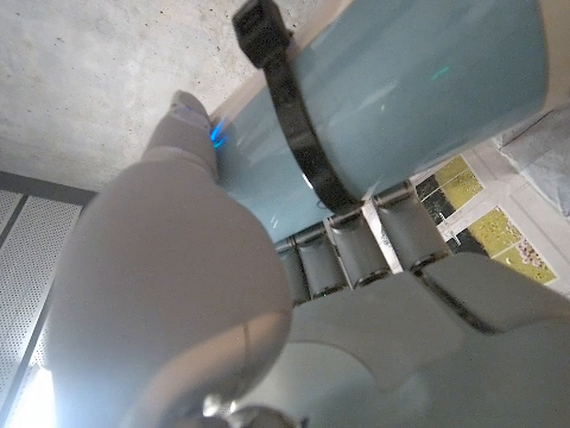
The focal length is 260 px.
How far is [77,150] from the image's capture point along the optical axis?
1076 mm

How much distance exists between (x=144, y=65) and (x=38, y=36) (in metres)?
0.261

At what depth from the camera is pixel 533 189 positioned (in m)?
0.459

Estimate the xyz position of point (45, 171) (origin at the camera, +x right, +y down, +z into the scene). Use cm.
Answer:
(-99.4, -16.0, 113.8)

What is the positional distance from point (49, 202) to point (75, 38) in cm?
67.3

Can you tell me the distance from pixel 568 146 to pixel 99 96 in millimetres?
1228

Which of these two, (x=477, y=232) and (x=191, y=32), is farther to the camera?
(x=191, y=32)

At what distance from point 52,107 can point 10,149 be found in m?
0.295

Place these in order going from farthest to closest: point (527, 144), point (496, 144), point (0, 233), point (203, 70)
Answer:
point (0, 233) > point (203, 70) > point (496, 144) > point (527, 144)

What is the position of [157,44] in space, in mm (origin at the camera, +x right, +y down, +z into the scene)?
(-379, -463, 815)

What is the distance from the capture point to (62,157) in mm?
1091

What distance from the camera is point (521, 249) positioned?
0.464 meters

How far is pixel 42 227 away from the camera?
3.568 feet

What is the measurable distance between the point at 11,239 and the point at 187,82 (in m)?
0.859

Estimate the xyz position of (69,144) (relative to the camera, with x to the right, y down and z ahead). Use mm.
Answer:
(-826, -244, 1050)

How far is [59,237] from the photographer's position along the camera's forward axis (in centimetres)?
110.1

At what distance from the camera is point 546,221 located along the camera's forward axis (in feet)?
1.445

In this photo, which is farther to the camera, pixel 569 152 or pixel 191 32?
pixel 191 32

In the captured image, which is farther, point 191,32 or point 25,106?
point 25,106

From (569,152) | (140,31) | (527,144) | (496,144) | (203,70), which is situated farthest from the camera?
(203,70)

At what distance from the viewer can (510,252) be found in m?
0.478

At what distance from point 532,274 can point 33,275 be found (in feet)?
4.827

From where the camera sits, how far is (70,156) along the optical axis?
109.0 centimetres
